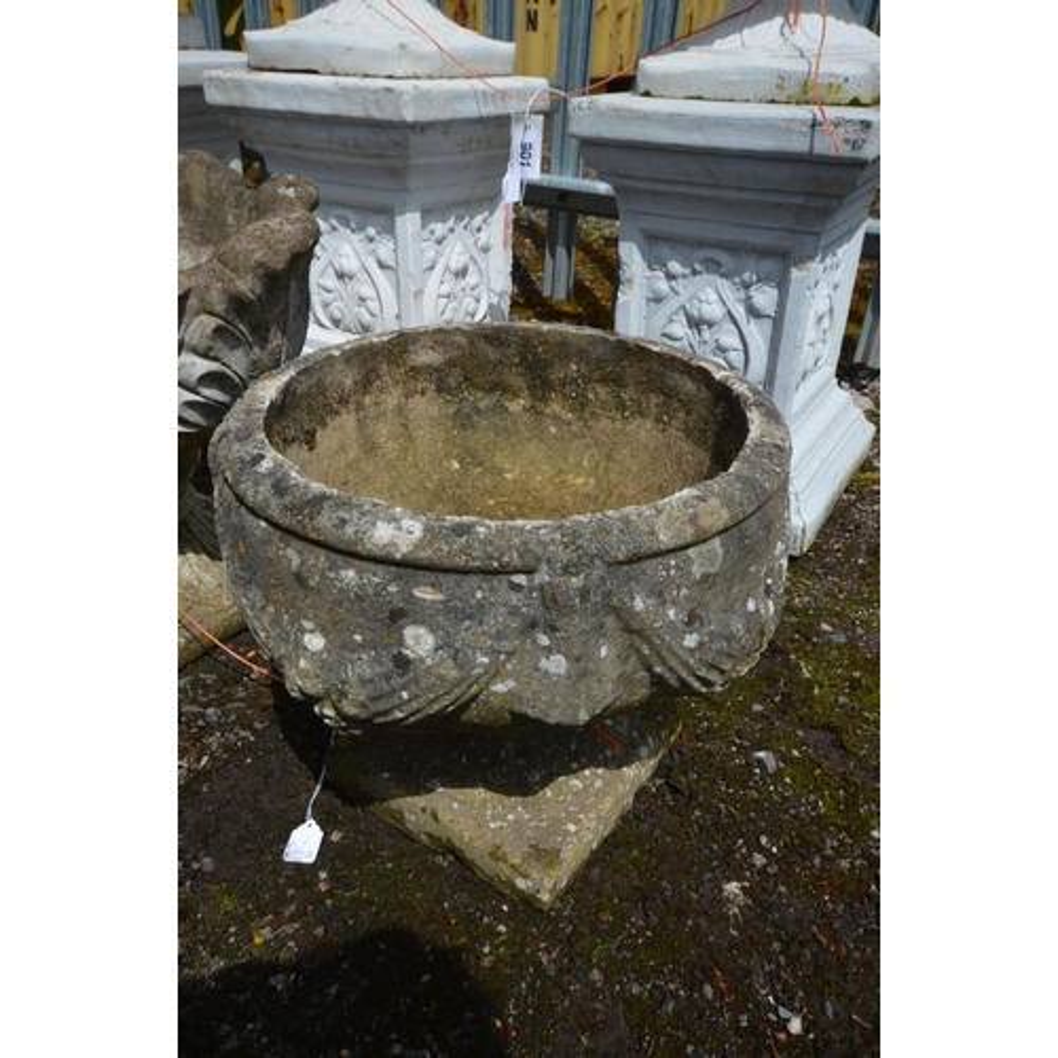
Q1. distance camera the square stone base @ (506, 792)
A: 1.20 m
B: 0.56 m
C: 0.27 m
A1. A

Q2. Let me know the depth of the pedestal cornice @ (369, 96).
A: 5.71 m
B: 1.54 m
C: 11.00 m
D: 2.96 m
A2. B

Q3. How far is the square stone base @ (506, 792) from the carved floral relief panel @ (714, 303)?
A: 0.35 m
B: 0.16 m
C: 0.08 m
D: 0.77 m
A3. D

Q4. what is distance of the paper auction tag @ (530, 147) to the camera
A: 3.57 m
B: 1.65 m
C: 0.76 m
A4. B

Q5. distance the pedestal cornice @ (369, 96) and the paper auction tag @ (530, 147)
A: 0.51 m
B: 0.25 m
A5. B

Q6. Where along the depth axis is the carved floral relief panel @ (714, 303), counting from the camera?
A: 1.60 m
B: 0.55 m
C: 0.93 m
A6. A

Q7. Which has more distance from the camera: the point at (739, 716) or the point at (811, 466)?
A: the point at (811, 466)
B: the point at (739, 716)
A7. A

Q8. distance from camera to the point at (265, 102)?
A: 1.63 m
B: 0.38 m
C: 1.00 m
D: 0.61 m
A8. A

